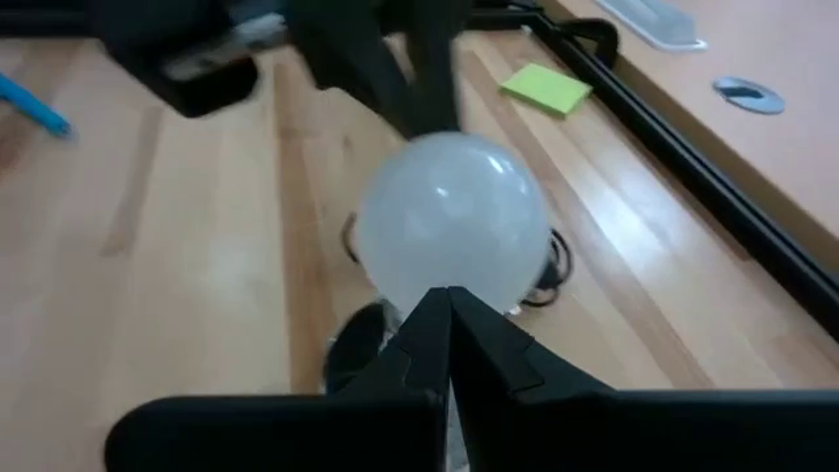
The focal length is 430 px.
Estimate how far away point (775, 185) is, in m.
0.368
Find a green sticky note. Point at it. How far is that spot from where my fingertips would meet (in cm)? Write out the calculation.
Where the fingertips would meet: at (460, 309), depth ≈ 10.9 cm
Green sticky note: at (540, 85), depth ≈ 44.7 cm
Ahead = object depth - fingertip depth = 44.7 - 10.9 = 33.8 cm
Right of the fingertips ≈ 11.7 cm
Down from the fingertips ≈ -17.5 cm
Distance = √(ahead² + right² + down²) = √(33.8² + 11.7² + (-17.5)²) = 39.8 cm
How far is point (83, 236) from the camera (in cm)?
27.0
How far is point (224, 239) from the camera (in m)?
0.280
